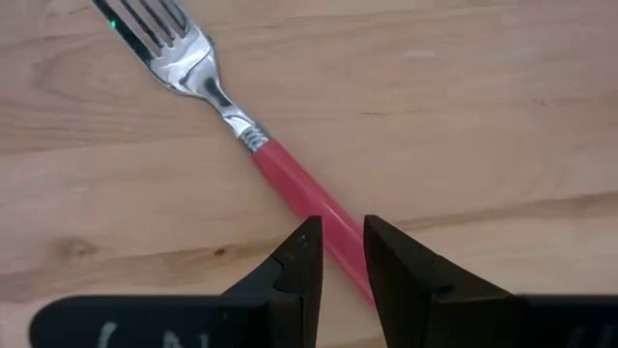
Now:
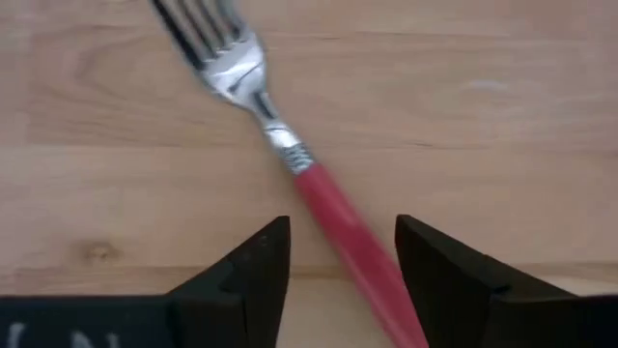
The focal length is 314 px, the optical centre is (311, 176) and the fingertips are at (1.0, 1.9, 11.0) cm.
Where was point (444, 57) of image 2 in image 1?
[377, 33]
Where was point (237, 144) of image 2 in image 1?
[197, 132]
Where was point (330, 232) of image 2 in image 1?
[293, 203]
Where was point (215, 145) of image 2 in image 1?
[176, 135]
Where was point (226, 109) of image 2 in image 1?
[183, 101]
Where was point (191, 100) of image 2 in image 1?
[150, 95]
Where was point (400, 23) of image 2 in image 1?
[333, 6]
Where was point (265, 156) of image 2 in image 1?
[225, 140]
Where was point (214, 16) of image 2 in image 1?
[160, 16]
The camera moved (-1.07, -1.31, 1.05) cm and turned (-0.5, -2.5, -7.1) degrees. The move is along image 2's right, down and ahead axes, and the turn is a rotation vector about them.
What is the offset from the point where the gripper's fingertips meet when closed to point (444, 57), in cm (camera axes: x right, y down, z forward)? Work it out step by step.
Match in image 1: (377, 33)
Lens distortion: small
Without the rotation = (377, 33) rotated by (0.5, 2.5, 7.1) degrees = (409, 38)
Disparity in x = 409 - 444 = -35 px
Pixels from centre = 409 - 311 = 98 px
Depth = (focal length * move right - pixels from centre * move ahead) / disparity = (314 * (-1.07) - 98 * 1.05) / (-35) = (-335.98 - 102.9) / (-35) = -438.88 / (-35) = 12.5 cm
Right of the camera = (x - centre x) * depth / focal length = (444 - 311) * 12.5 / 314 = 5.3 cm
Down from the camera = (y - centre y) * depth / focal length = (57 - 176) * 12.5 / 314 = -4.7 cm
From the fingertips = (right, down, depth) - fingertips = (5.3, -4.7, 12.5) - (1.0, 1.9, 11.0) = (4.3, -6.6, 1.5) cm
Between the fingers? no
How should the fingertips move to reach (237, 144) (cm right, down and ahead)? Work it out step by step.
Match in image 1: (197, 132)
Lens distortion: small
Without the rotation = (197, 132) rotated by (0.5, 2.5, 7.1) degrees = (218, 117)
Disparity in y = 117 - 144 = -27 px
Pixels from centre = 117 - 176 = -59 px
Depth = (focal length * move down - pixels from centre * move ahead) / disparity = (314 * (-1.31) - (-59) * 1.05) / (-27) = (-411.34 - (-61.95)) / (-27) = -349.39 / (-27) = 12.9 cm
Right of the camera = (x - centre x) * depth / focal length = (237 - 311) * 12.9 / 314 = -3.0 cm
Down from the camera = (y - centre y) * depth / focal length = (144 - 176) * 12.9 / 314 = -1.3 cm
From the fingertips = (right, down, depth) - fingertips = (-3.0, -1.3, 12.9) - (1.0, 1.9, 11.0) = (-4.0, -3.2, 1.9) cm
Between the fingers? no
